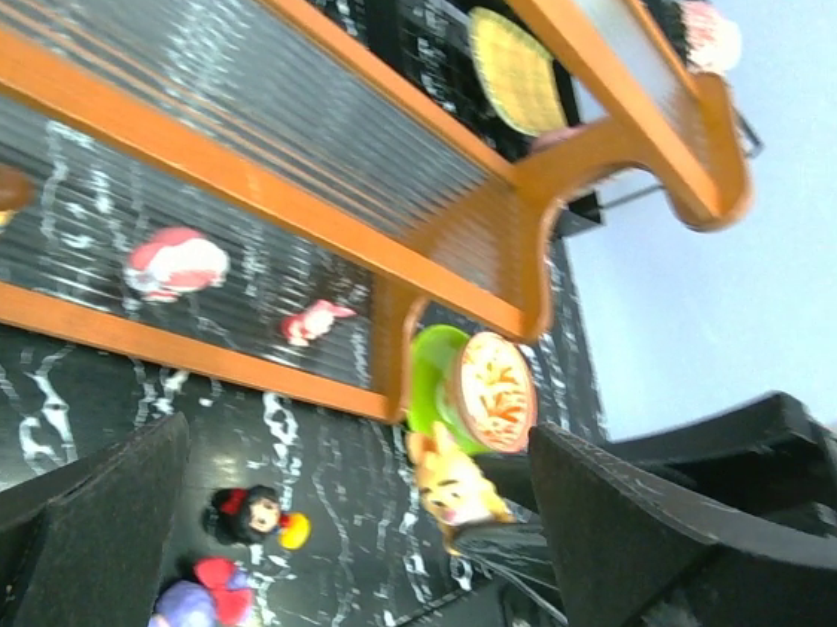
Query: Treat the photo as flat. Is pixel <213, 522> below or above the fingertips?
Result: below
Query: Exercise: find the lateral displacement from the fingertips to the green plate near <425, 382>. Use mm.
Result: right: 56
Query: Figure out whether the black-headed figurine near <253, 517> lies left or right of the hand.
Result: left
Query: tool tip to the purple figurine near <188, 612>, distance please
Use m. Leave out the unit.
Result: 0.253
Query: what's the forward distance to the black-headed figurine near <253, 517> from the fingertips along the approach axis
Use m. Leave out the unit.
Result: 0.081
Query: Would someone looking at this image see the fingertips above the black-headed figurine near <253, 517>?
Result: yes
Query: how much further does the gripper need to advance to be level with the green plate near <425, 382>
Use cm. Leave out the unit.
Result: 25.8
